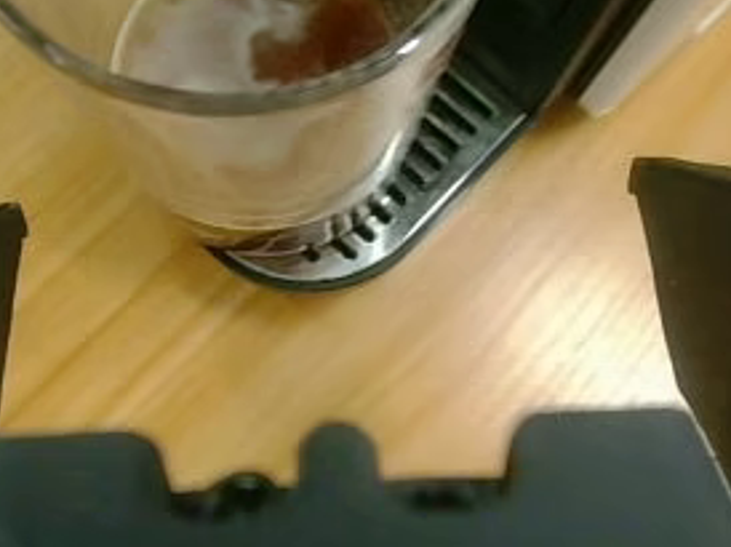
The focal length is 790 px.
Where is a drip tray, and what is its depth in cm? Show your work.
Position in the image: (468, 126)
Endpoints: (271, 284), (504, 102)
Apparent size = √((504 - 271)² + (284 - 102)²) = 296 px
True size ≈ 6.9 cm
Depth = focal length × true size / apparent size = 790 × 6.9 / 296 = 18.4 cm
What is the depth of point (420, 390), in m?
0.191
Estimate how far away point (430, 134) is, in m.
0.185
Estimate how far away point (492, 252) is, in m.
0.201
